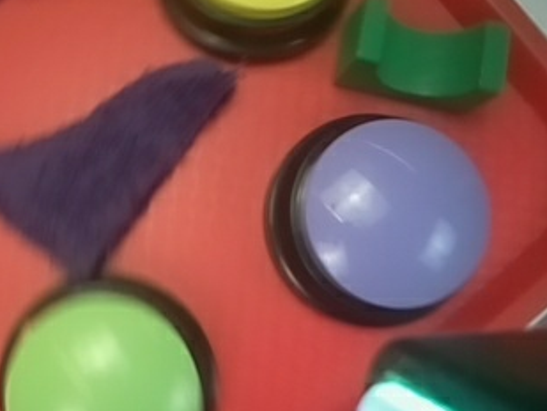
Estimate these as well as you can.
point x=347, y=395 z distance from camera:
253 mm
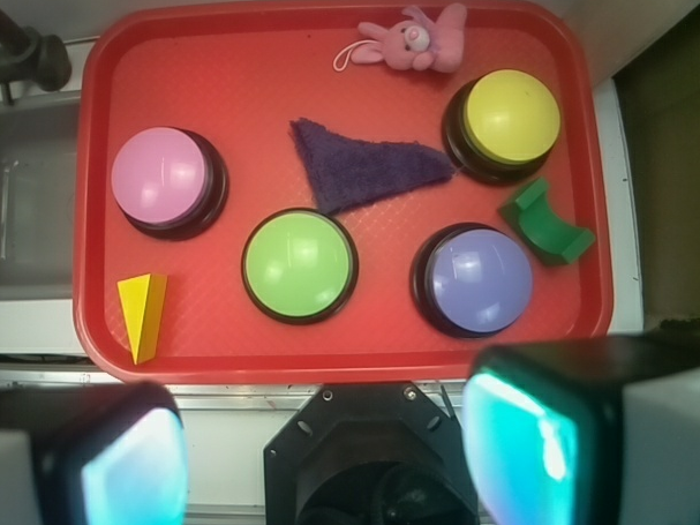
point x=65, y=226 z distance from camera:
295 mm
